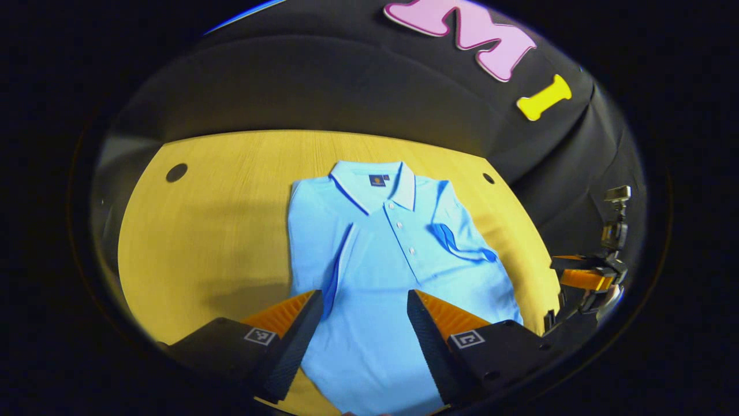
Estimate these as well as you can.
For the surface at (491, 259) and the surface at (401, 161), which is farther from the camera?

surface at (401, 161)

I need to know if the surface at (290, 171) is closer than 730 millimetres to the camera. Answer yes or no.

yes

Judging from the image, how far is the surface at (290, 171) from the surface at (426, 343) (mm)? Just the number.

327

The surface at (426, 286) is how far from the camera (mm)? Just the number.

237

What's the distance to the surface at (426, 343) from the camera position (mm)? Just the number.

81

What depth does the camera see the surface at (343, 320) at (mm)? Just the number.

177

